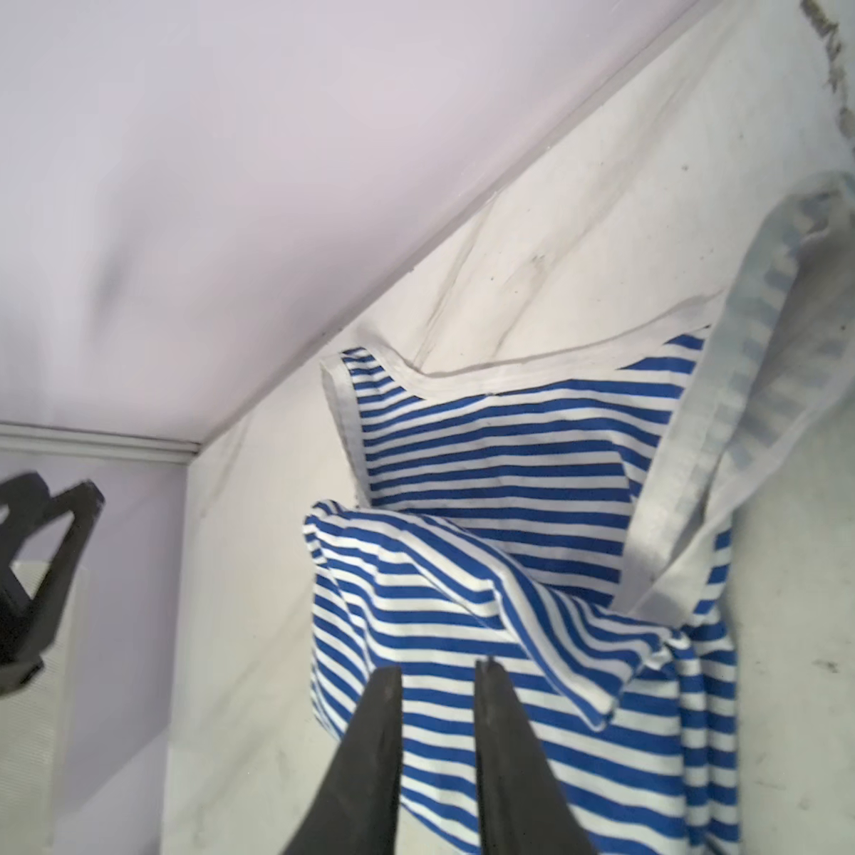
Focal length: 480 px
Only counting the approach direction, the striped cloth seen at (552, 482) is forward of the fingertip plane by 4.5 in.
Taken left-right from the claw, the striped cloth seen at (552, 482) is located 2.0 in to the right.
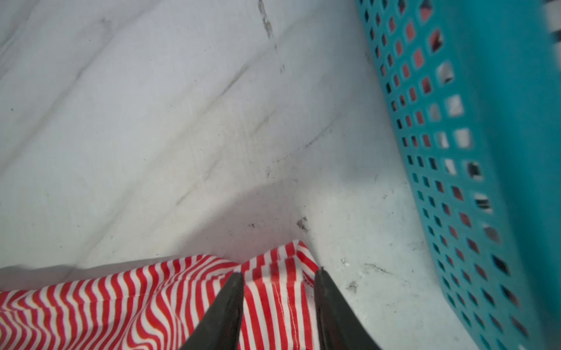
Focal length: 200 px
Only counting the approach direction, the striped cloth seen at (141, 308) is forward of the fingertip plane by 1.0 in.
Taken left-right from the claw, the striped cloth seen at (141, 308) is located 4.0 in to the left.
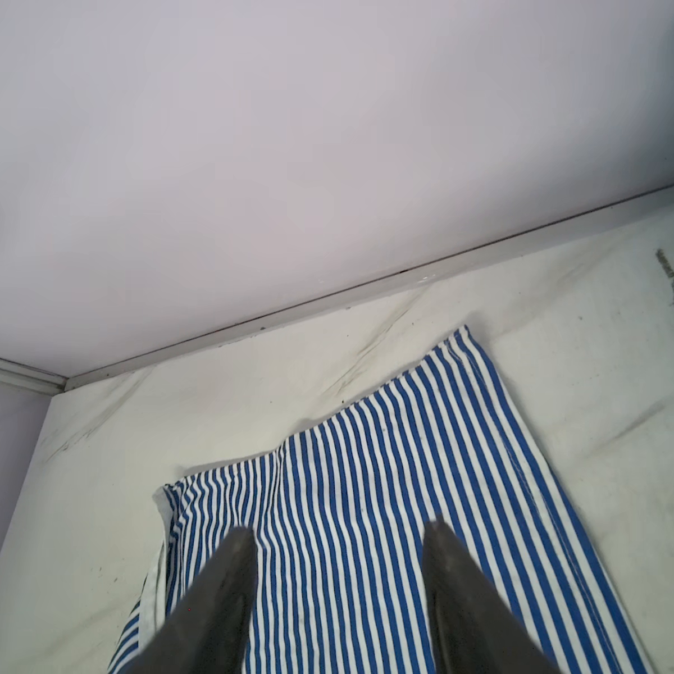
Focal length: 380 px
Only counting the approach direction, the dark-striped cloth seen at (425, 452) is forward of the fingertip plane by 5.3 in.
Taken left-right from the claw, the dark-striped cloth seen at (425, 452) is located 2.4 in to the right.
